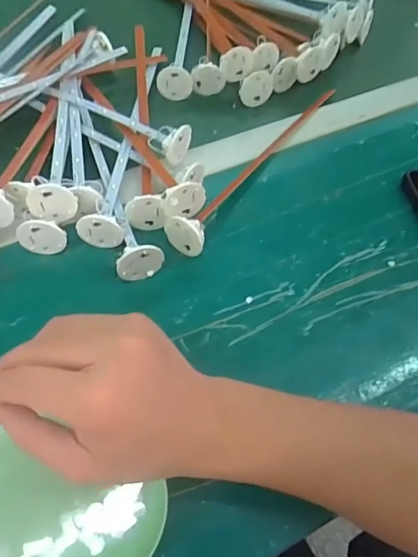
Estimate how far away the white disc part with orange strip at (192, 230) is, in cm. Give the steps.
Edge pixels: (332, 89), (192, 256)
True size ≈ 21.1 cm
Size in the image = √((332 - 192)² + (256 - 89)²) = 218 px
Focal length ≈ 450 px
Depth = focal length × true size / size in the image = 450 × 21.1 / 218 = 43.6 cm
